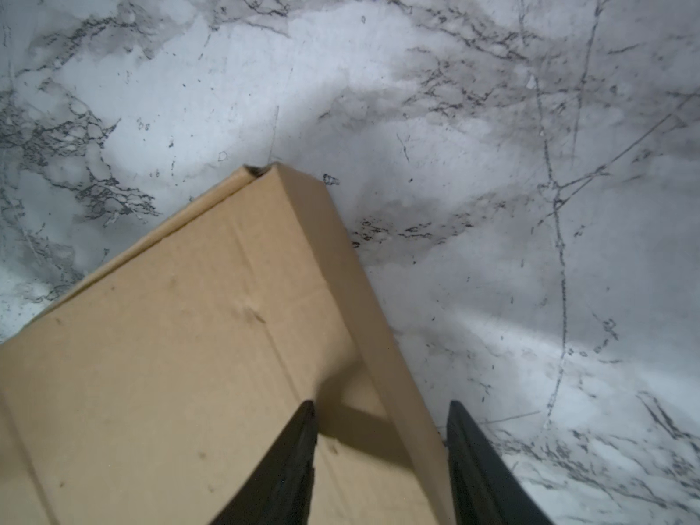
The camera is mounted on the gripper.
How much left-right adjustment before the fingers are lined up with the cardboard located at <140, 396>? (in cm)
left by 9.8

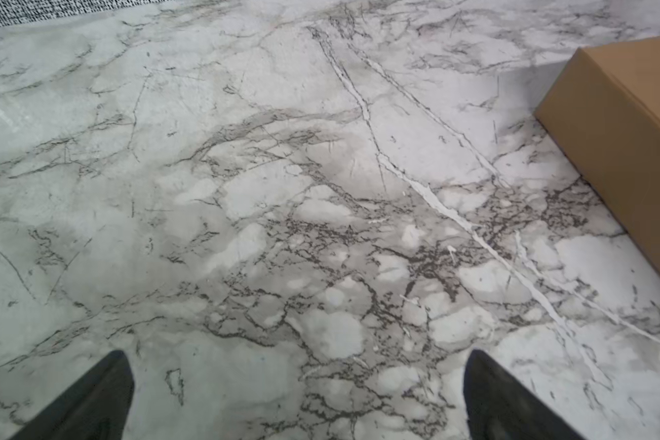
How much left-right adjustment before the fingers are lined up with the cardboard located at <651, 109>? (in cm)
right by 18.5

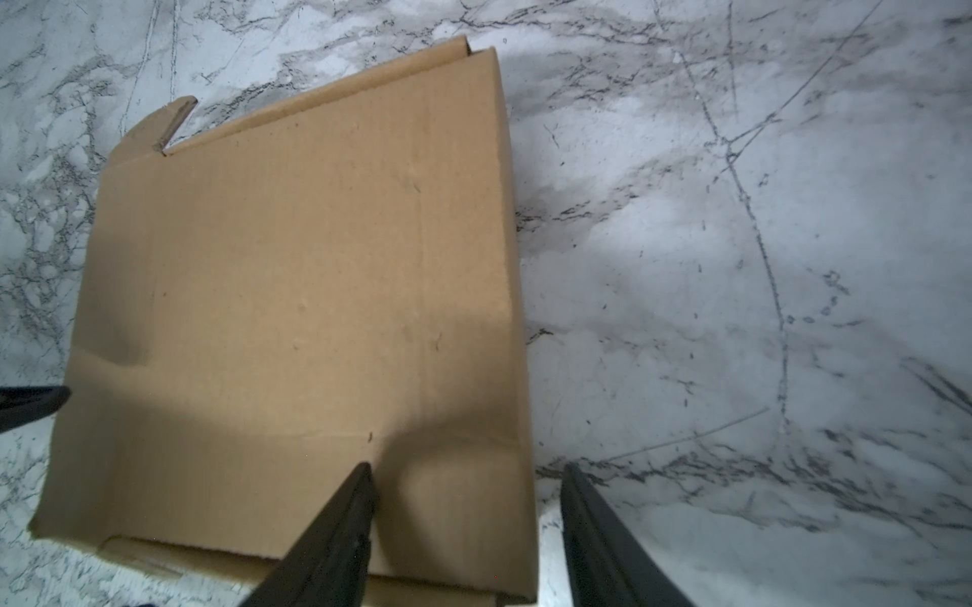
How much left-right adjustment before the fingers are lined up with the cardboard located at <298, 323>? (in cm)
left by 6.2

